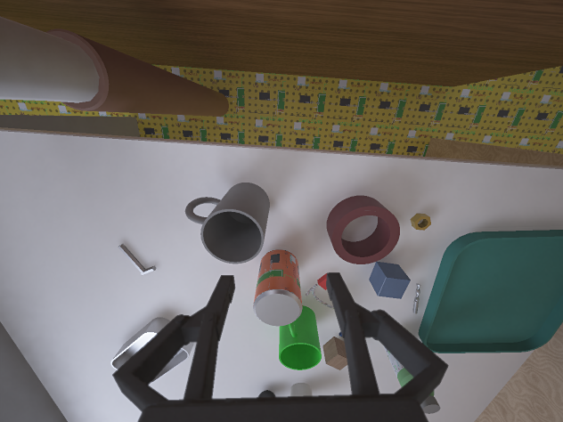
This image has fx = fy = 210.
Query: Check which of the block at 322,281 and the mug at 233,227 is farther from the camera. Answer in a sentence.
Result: That's the block.
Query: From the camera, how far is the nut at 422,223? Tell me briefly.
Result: Approximately 0.367 meters.
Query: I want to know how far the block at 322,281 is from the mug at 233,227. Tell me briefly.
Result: roughly 0.206 meters
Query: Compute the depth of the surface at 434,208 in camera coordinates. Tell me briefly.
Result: 0.360 meters.
